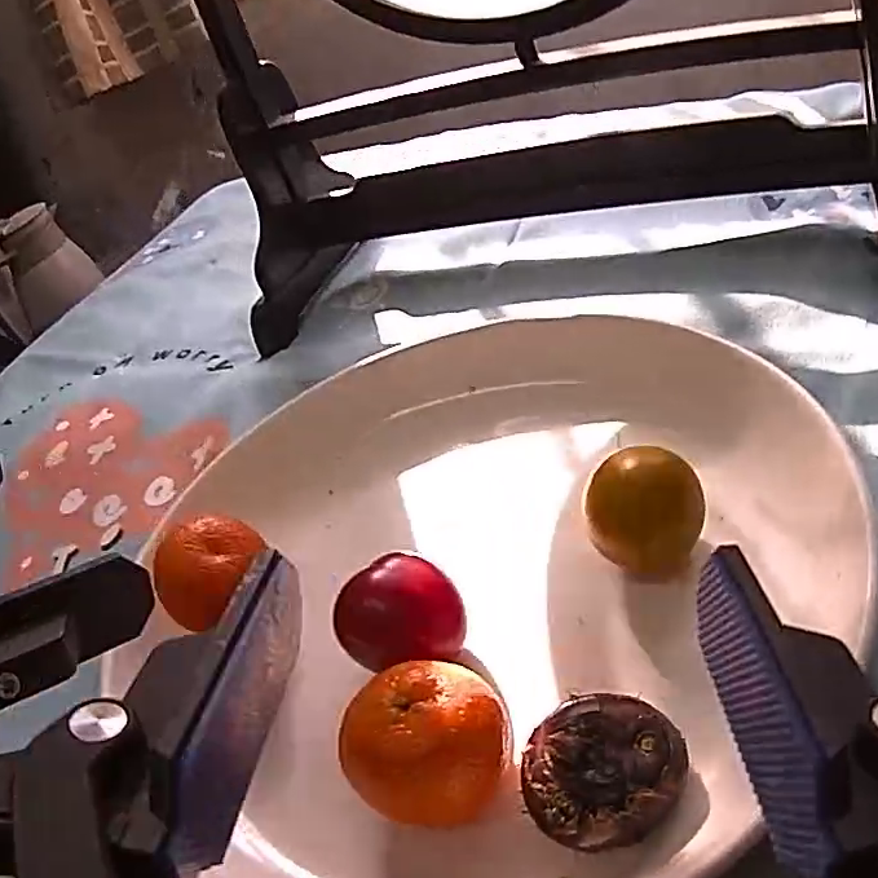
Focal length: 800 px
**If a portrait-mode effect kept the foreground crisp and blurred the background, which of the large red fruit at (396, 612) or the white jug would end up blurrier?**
The white jug.

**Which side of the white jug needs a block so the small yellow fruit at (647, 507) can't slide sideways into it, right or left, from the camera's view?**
Right.

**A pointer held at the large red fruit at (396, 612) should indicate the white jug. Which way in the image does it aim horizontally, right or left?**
Left.

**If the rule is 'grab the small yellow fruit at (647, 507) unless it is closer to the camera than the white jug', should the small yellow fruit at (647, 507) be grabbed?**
No.

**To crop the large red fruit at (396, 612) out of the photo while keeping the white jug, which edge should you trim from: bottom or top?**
Bottom.

